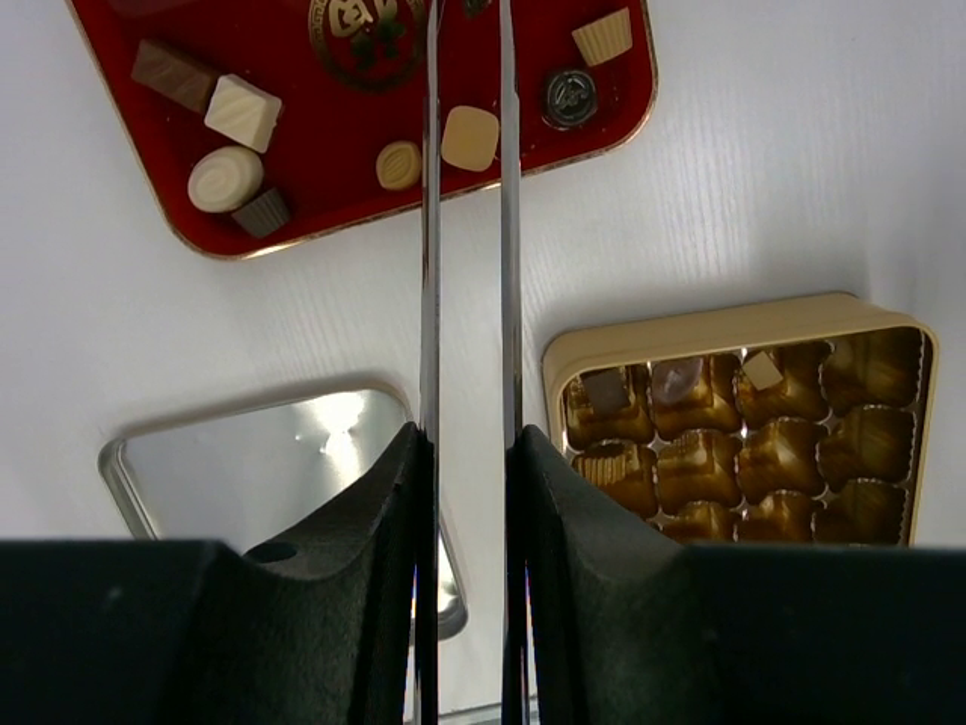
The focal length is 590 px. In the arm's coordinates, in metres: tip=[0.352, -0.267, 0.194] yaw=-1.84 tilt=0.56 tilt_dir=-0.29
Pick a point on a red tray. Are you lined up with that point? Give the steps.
Red tray: pixel (334, 129)
Where the gripper would land: (469, 297)
Offset right in the picture ~ -0.066 m
Offset up in the picture ~ 0.084 m
Picture right, in the arm's axes = (cos(yaw), sin(yaw)) = (cos(-1.84), sin(-1.84)) = (-0.266, -0.964)
Picture up, in the arm's axes = (-sin(yaw), cos(yaw)) = (0.964, -0.266)
Move = offset right * picture right + offset up * picture up = -0.066 * (-0.266, -0.964) + 0.084 * (0.964, -0.266) = (0.099, 0.041) m
Target = tip + move = (0.352, -0.267) + (0.099, 0.041) = (0.451, -0.226) m
Length of the move = sqrt(0.099**2 + 0.041**2) = 0.107 m
Lined up (within 0.02 m)? 0.107 >= 0.02, so no
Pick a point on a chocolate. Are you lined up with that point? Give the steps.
Chocolate: pixel (169, 71)
Where the gripper would land: (469, 297)
Offset right in the picture ~ -0.134 m
Offset up in the picture ~ 0.107 m
Picture right, in the arm's axes = (cos(yaw), sin(yaw)) = (cos(-1.84), sin(-1.84)) = (-0.266, -0.964)
Picture up, in the arm's axes = (-sin(yaw), cos(yaw)) = (0.964, -0.266)
Move = offset right * picture right + offset up * picture up = -0.134 * (-0.266, -0.964) + 0.107 * (0.964, -0.266) = (0.139, 0.101) m
Target = tip + move = (0.352, -0.267) + (0.139, 0.101) = (0.491, -0.166) m
Length of the move = sqrt(0.139**2 + 0.101**2) = 0.172 m
Lined up (within 0.02 m)? 0.172 >= 0.02, so no
